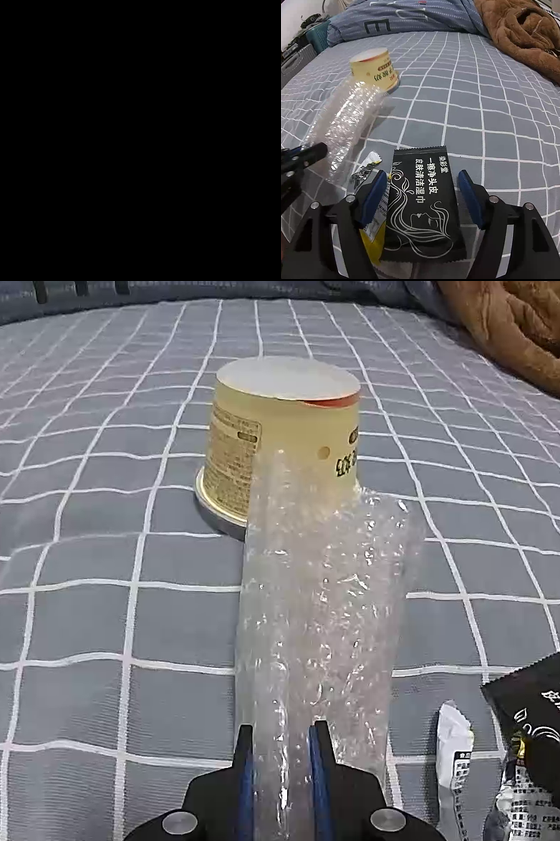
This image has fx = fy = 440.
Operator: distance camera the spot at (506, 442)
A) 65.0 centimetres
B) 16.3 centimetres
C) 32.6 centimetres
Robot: C) 32.6 centimetres
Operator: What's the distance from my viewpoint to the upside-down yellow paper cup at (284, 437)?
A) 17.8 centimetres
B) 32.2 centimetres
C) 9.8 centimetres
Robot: A) 17.8 centimetres
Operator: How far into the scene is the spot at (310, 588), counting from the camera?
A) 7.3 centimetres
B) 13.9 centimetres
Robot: B) 13.9 centimetres
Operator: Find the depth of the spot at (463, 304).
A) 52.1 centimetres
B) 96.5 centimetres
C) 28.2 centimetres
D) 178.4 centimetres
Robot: A) 52.1 centimetres
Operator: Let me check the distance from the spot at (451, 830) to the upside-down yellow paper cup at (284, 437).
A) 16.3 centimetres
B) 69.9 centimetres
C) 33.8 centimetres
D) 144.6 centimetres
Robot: A) 16.3 centimetres
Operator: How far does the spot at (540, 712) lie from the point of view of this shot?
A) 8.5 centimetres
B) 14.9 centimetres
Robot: B) 14.9 centimetres
